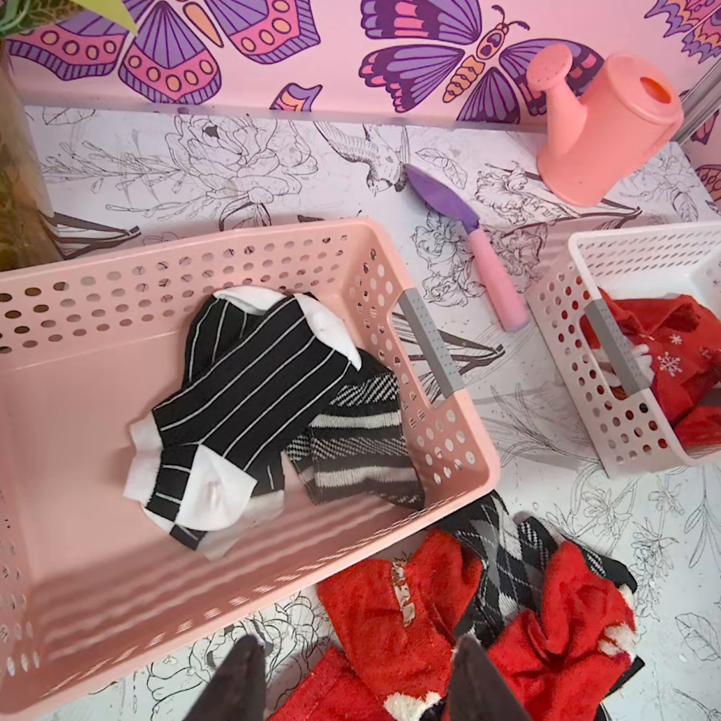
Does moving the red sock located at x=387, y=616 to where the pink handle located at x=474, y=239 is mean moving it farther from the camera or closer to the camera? farther
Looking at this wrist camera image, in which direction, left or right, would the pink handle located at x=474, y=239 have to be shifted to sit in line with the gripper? left
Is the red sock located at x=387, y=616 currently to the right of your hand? yes
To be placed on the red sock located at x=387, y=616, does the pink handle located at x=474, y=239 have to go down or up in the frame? down
